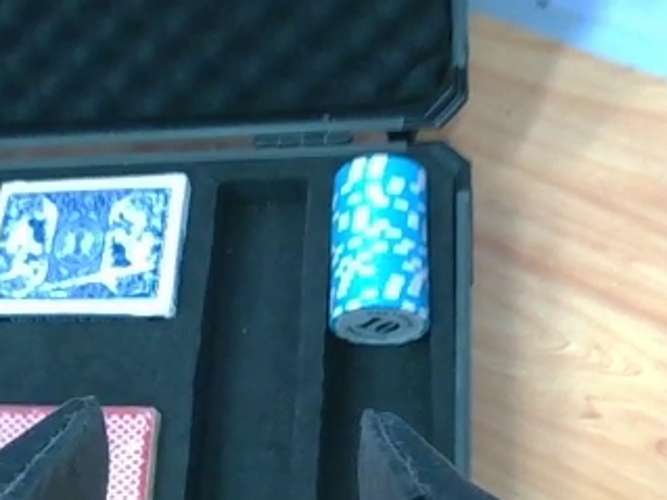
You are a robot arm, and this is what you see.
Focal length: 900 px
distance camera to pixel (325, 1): 39.9 centimetres
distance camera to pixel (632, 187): 43.2 centimetres
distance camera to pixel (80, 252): 38.5 centimetres
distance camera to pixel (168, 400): 35.3 centimetres
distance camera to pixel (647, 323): 40.2 centimetres
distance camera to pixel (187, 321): 36.8 centimetres
